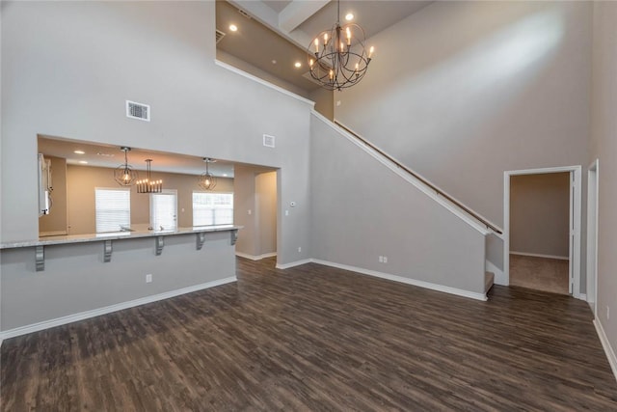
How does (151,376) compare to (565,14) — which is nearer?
(151,376)

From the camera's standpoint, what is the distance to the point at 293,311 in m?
3.60

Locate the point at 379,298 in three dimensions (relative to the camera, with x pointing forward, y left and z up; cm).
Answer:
(409, -119, -156)

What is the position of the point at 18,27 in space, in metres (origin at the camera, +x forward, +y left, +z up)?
(2.83, 3.39, 2.09)

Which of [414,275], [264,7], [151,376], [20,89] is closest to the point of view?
[151,376]

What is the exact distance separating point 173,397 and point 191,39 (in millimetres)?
5148

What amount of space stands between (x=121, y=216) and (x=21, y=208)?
6032mm

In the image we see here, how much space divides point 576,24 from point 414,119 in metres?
2.94

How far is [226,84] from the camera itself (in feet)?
15.6

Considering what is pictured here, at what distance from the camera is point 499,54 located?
493 cm

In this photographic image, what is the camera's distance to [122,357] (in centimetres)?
250

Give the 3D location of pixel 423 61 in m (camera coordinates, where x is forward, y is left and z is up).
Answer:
(6.12, -2.91, 3.65)

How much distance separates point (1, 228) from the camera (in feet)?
9.14

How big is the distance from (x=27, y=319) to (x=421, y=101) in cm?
810

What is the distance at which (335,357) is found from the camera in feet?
8.27

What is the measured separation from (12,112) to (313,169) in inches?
204

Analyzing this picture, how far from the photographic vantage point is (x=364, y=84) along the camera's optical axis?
7316mm

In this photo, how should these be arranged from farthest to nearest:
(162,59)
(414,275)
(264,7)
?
(264,7) → (414,275) → (162,59)

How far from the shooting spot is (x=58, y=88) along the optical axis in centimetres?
306

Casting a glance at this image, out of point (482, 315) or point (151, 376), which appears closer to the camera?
point (151, 376)

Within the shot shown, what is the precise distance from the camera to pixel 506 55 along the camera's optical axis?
15.9 ft

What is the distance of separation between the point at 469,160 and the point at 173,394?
6237mm

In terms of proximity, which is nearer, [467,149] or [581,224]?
[581,224]
